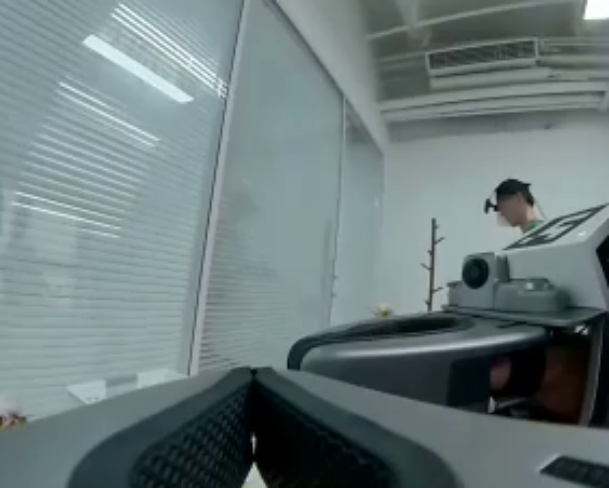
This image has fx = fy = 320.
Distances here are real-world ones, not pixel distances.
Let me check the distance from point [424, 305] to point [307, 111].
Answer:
About 1.94 m
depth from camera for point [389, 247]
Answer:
About 2.87 m
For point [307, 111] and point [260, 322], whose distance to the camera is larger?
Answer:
Point [307, 111]
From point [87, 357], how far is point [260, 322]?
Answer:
About 0.68 m
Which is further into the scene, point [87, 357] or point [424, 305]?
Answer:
Point [424, 305]
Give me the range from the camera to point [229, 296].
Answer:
About 1.07 m
